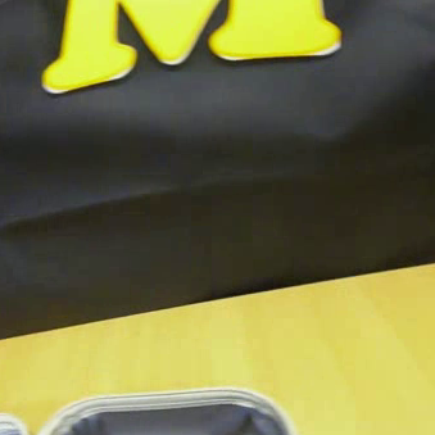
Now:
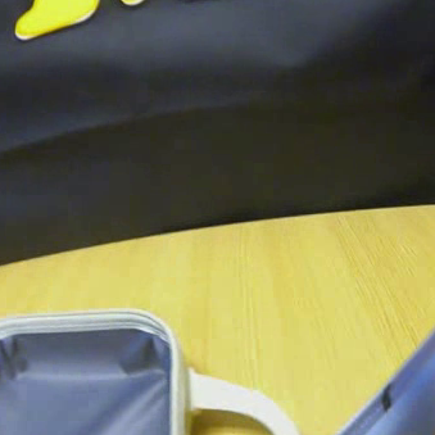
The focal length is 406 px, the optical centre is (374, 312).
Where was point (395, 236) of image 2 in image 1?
[426, 294]
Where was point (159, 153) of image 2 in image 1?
[203, 221]
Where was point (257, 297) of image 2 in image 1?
[319, 360]
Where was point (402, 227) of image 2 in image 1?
[429, 285]
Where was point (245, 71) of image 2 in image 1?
[286, 142]
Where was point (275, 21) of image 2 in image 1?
[314, 90]
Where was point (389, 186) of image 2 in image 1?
[413, 246]
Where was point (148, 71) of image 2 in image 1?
[190, 138]
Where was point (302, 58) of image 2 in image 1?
[337, 130]
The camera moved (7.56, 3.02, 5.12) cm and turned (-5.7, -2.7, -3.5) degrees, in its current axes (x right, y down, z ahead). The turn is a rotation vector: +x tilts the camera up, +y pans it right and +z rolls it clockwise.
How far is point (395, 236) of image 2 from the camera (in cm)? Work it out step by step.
Match in image 1: (426, 294)
Lens distortion: too large to triangulate
Estimated depth ≈ 51.1 cm
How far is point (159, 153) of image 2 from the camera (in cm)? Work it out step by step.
Match in image 1: (203, 221)
Lens distortion: too large to triangulate
Estimated depth ≈ 39.9 cm
